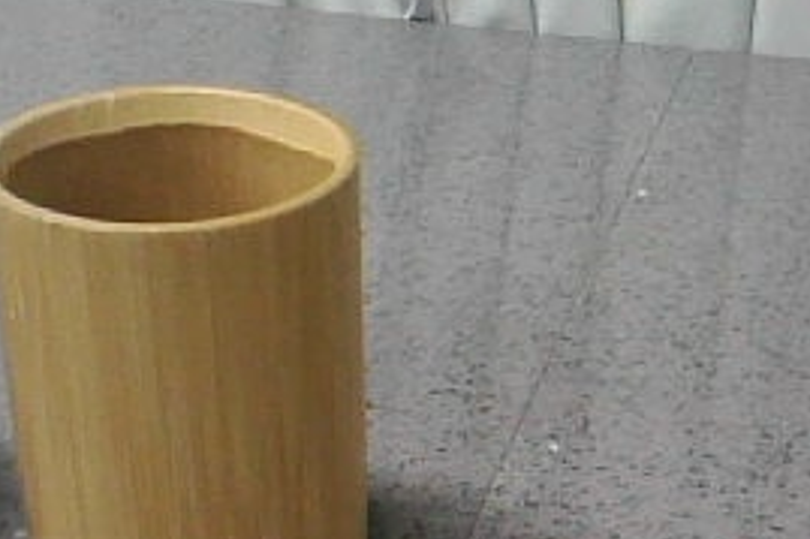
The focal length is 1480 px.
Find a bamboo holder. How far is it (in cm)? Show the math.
Pixel: (124, 323)
Opposite edges: (13, 411), (362, 397)
Size in pixels = sqrt((362 - 13)^2 + (411 - 397)^2) = 349 px
Actual size: about 7.6 cm
Depth = focal length * actual size / size in pixels = 1480 * 7.6 / 349 = 32.2 cm
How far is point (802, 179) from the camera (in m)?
0.651
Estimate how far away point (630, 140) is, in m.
0.688
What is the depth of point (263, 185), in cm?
35.8
